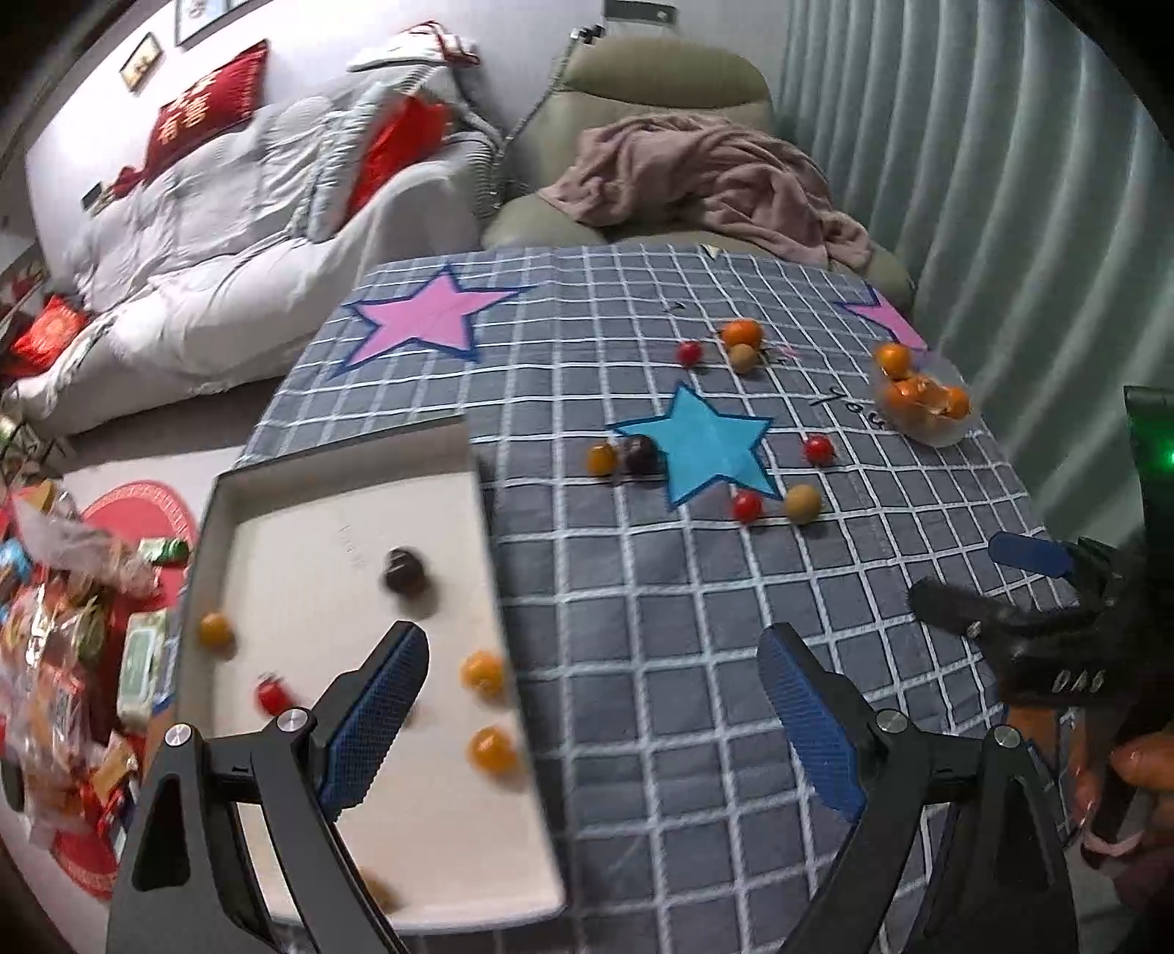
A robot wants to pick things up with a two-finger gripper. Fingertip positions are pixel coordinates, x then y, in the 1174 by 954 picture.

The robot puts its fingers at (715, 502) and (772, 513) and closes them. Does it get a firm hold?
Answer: Yes

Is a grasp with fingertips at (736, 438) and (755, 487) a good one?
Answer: No

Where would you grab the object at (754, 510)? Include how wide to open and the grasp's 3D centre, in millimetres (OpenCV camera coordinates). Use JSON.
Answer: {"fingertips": [[716, 498], [771, 525]], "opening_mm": 41, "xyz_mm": [99, 7, 284]}

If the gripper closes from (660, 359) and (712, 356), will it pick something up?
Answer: Yes

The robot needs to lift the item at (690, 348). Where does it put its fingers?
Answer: [[656, 354], [720, 364]]

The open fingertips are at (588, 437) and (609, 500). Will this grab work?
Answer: Yes

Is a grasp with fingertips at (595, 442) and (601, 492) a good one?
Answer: Yes

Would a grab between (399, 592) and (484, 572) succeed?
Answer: No

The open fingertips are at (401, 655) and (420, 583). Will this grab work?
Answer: No

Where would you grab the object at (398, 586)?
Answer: [[375, 605], [442, 559]]

